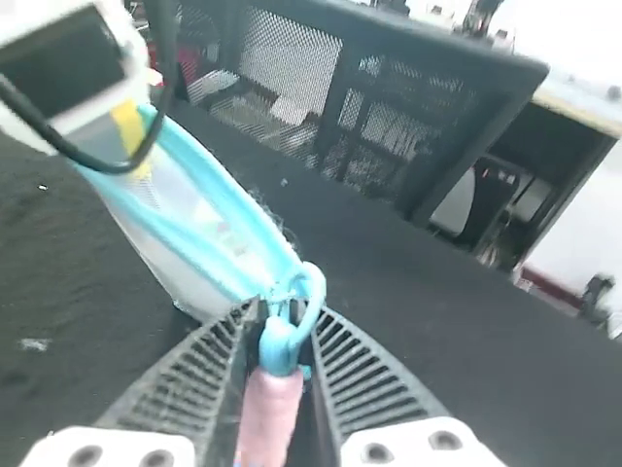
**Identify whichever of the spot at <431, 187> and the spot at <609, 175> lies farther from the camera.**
spot at <609, 175>

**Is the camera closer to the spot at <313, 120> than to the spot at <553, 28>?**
Yes.

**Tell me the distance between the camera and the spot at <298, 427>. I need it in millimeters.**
284

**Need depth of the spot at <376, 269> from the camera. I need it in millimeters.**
417

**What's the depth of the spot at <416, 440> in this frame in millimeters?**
76

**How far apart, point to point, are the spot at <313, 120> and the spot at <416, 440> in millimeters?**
522

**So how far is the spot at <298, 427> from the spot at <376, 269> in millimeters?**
176

